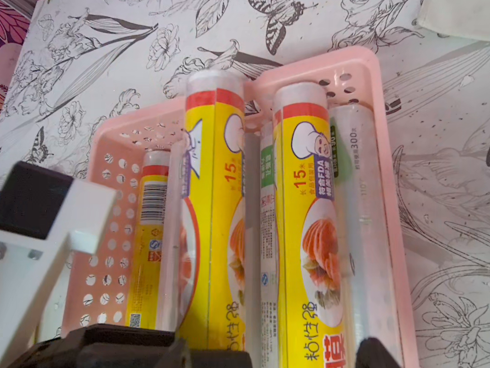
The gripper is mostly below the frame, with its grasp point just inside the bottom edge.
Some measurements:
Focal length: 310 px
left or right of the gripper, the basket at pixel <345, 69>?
Right, I think.

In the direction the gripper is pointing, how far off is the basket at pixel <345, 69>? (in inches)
About 6.2 inches, forward only.

